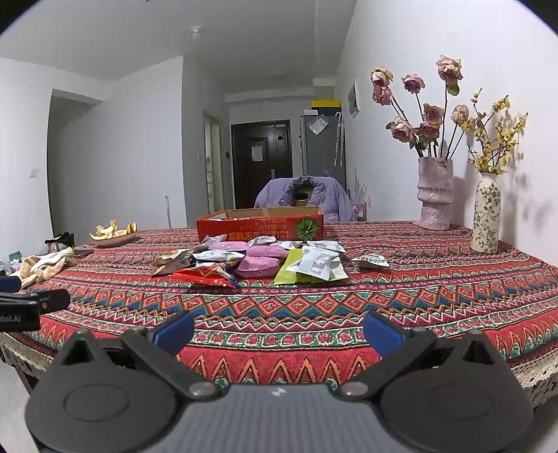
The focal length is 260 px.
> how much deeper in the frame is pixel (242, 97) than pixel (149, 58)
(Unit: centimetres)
My estimate is 199 cm.
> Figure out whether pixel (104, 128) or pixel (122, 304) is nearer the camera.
Pixel (122, 304) is in front.
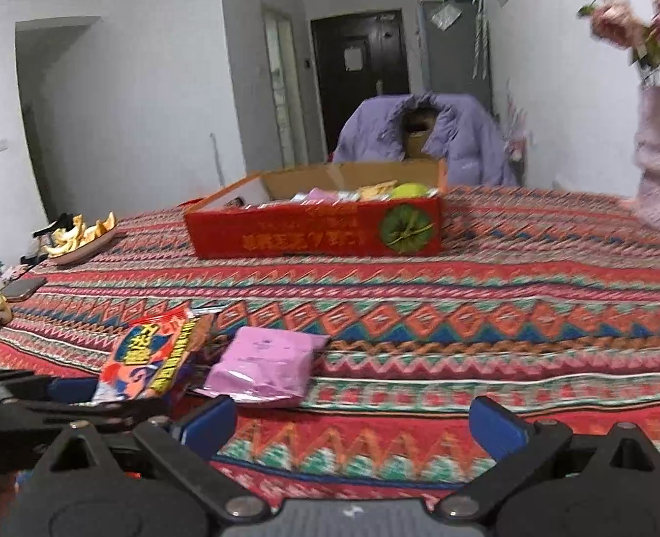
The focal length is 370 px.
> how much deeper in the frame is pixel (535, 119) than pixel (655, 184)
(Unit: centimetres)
My estimate is 109 cm.
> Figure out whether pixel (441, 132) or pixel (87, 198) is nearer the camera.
Pixel (441, 132) is in front.
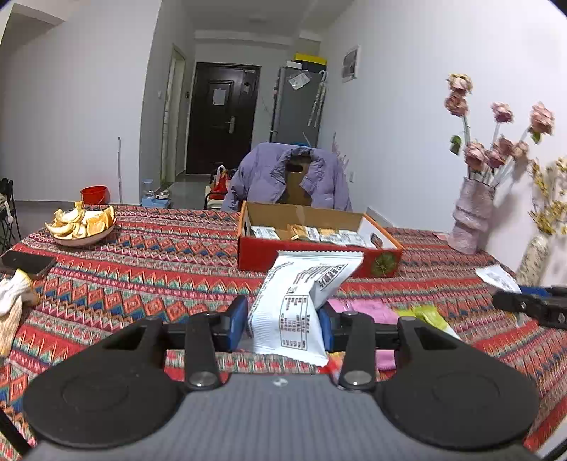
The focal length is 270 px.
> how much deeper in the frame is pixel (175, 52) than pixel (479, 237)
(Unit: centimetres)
My estimate is 201 cm.
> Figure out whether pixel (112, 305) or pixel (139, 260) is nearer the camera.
Pixel (112, 305) is in front.
